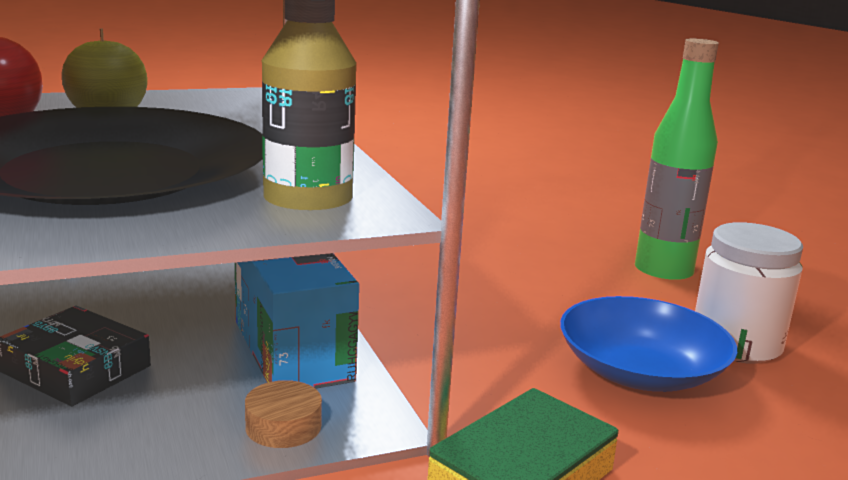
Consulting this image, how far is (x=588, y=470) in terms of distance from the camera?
1.817 ft

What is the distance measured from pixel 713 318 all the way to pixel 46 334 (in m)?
0.518

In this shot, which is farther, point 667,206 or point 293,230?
point 667,206

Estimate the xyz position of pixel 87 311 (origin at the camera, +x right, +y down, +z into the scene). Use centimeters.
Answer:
(-25.7, 5.5, 67.8)

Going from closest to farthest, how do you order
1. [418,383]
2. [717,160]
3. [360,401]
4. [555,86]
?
[360,401], [418,383], [717,160], [555,86]

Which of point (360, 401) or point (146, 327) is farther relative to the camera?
point (146, 327)

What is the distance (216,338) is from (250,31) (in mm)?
1632

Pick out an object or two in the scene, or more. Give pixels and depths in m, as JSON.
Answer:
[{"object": "plate", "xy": [119, 153], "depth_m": 0.627}, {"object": "bottle", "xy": [680, 171], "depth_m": 0.847}]

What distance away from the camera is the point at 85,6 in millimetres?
2451

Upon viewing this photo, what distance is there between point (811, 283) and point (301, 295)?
1.824 ft

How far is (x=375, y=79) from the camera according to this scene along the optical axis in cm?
173.4

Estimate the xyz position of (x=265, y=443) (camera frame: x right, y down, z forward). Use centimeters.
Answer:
(-10.3, 13.2, 57.4)

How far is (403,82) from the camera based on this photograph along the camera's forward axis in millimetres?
1722

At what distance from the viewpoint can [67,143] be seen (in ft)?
2.104

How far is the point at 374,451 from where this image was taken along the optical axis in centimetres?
57.6

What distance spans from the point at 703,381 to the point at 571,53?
1.612 metres

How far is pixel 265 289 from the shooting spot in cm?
62.1

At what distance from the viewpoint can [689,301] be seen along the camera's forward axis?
84.0 cm
